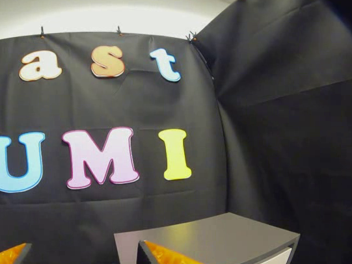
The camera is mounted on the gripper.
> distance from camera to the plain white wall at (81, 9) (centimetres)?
Roughly 118.4 centimetres.
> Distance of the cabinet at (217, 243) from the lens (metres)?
Roughly 0.425 metres.
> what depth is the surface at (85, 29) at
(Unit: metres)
Roughly 1.143 metres.
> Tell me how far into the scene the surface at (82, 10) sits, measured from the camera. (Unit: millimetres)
Roughly 1185 millimetres.
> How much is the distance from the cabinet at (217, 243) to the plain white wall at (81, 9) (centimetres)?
Roughly 164.9 centimetres.
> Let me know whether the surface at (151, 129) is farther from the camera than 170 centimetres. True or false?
False.
